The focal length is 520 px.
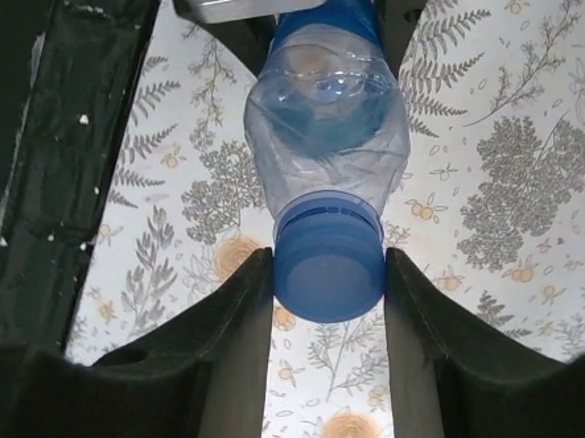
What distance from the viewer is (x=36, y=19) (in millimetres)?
369

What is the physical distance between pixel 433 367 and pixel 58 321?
0.405 m

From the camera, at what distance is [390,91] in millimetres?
200

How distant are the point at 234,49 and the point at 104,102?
18.5 cm

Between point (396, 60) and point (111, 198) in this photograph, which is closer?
point (396, 60)

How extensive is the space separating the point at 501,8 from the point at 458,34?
3.6 cm

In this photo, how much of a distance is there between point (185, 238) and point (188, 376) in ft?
1.118

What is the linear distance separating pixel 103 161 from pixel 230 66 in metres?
0.118

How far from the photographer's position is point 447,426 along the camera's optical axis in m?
0.066

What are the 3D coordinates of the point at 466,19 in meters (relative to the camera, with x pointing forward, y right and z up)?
(0.358, 0.126, 0.144)

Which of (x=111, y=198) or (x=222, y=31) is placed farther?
(x=111, y=198)

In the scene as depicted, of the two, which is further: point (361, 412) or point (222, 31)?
point (361, 412)

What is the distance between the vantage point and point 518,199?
384mm

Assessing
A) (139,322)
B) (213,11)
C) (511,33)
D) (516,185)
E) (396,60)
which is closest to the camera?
(213,11)

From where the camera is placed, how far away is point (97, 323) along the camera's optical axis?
1.367 ft

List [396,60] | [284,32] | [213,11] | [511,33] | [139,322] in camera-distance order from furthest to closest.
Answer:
[139,322] > [511,33] > [396,60] > [284,32] > [213,11]

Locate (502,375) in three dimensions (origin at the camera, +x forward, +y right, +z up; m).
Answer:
(0.063, 0.026, -0.019)

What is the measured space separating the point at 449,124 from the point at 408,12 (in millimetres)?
174

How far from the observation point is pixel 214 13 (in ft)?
0.488

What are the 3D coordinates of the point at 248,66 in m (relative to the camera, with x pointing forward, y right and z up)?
(0.250, -0.021, 0.074)

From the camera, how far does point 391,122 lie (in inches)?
7.60

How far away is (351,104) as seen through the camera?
0.188 metres

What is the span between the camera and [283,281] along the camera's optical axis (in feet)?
0.461
